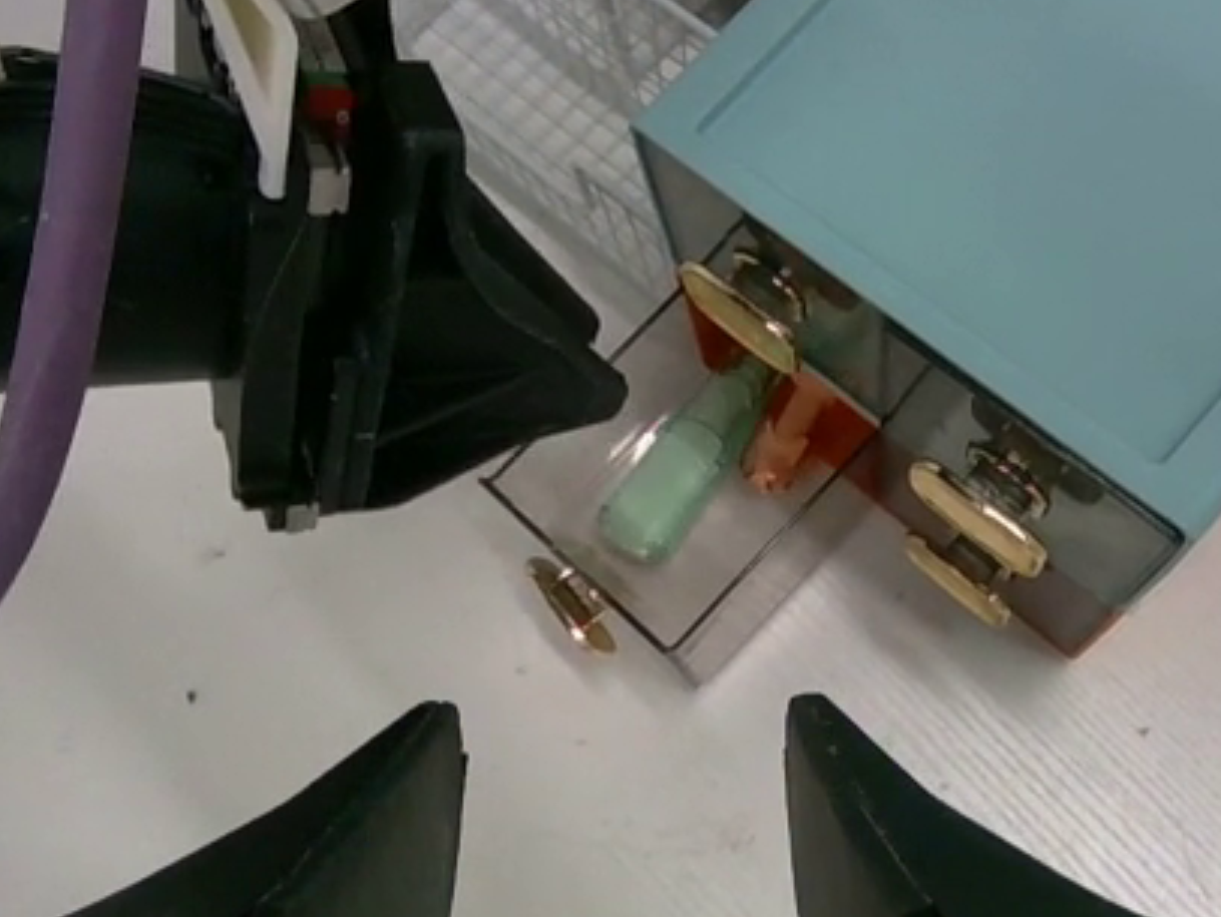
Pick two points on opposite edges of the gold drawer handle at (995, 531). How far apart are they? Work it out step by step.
True size ≈ 3.9 cm
Edges: (911, 467), (1043, 568)
Apparent size = sqrt((1043 - 911)^2 + (568 - 467)^2) = 166 px
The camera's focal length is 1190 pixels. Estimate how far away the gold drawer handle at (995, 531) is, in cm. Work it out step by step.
Depth = focal length * true size / apparent size = 1190 * 3.9 / 166 = 28.0 cm
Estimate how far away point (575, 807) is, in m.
0.397
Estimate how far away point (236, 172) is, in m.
0.208
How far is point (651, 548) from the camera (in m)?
0.415
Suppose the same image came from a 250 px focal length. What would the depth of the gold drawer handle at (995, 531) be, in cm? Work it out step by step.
Depth = focal length * true size / apparent size = 250 * 3.9 / 166 = 5.9 cm
